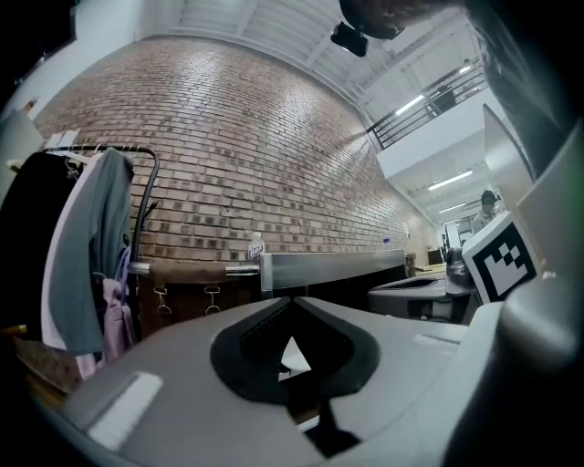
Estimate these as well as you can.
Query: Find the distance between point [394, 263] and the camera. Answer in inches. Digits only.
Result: 21.0
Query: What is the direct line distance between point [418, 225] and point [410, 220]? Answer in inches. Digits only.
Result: 41.4
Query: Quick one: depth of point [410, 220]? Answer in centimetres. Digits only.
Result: 273.1
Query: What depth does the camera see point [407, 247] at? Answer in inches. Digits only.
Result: 84.8
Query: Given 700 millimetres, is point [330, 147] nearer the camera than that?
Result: no
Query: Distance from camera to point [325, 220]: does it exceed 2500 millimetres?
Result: no
